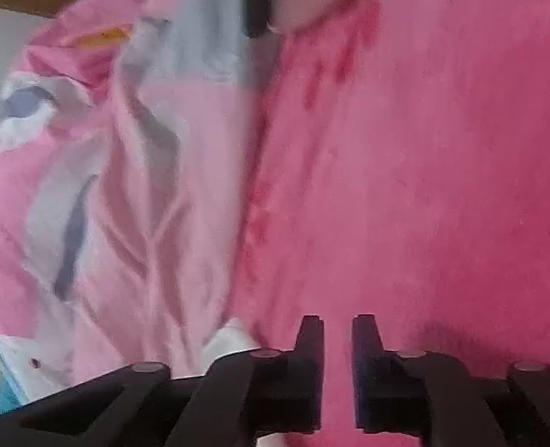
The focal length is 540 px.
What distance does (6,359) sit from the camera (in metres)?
0.929

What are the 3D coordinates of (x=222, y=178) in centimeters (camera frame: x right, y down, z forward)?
(-5.1, -4.4, 52.9)

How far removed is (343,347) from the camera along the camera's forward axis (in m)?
0.225

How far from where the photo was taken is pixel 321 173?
31.2cm

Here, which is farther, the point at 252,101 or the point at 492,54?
the point at 252,101

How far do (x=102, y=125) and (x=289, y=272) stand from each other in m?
0.570

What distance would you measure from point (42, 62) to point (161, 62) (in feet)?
1.204

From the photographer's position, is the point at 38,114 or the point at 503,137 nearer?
the point at 503,137

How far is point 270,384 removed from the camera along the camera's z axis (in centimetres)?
9.6

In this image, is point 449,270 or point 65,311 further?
point 65,311

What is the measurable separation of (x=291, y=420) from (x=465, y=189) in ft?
0.301

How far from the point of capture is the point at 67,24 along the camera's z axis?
890 millimetres

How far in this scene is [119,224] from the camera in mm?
638

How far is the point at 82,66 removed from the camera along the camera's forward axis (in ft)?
2.770

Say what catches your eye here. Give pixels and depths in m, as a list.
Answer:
- pink plush bed blanket (488,174): 0.141 m

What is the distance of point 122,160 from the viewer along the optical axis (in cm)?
63.3

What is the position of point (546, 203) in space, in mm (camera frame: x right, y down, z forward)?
(63, -4, 115)

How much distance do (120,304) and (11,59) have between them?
7.059 ft
